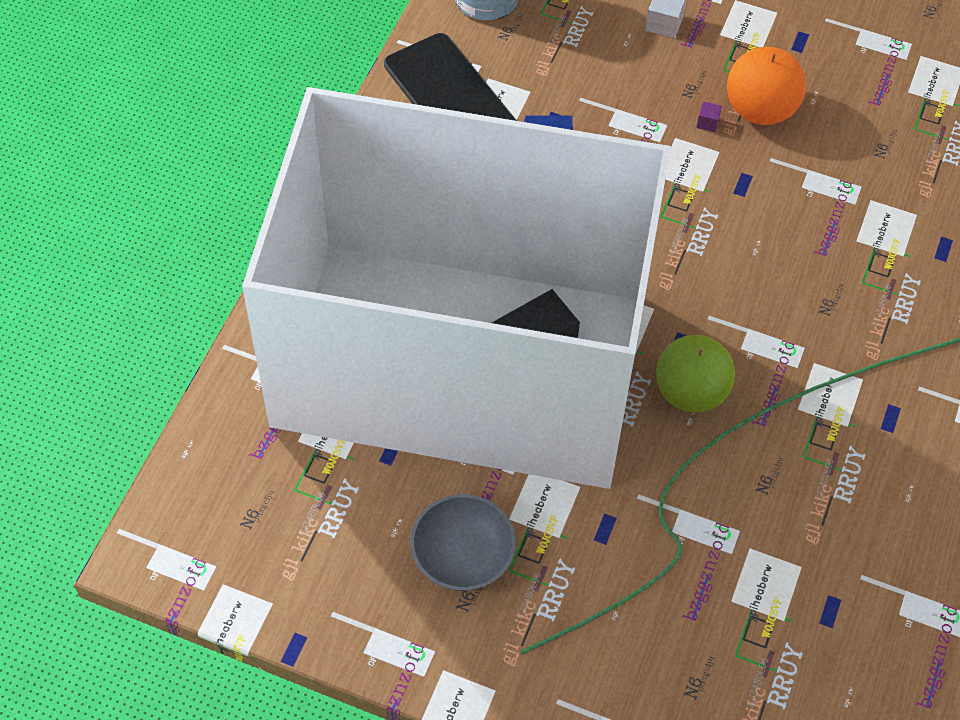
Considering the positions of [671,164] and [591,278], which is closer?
[591,278]

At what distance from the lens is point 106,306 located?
2.32 m

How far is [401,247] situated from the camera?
59.62 inches

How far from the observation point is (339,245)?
153.1 centimetres

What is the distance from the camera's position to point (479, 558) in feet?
4.51

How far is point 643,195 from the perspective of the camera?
1.38 m

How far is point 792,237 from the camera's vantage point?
1.55 m

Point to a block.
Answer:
[665, 17]

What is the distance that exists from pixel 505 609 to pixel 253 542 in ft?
0.71

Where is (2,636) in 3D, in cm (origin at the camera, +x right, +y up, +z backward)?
(-59.5, -34.5, -206.5)

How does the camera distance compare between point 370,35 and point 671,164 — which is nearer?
point 671,164

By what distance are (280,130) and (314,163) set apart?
1.11 metres

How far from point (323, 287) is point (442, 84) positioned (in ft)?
0.86

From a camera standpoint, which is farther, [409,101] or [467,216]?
[409,101]

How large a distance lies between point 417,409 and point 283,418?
132mm

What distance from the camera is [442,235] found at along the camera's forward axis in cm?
148.6

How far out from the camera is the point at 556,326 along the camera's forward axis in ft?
4.77

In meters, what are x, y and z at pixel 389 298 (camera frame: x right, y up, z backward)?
(-0.082, 0.056, -1.508)
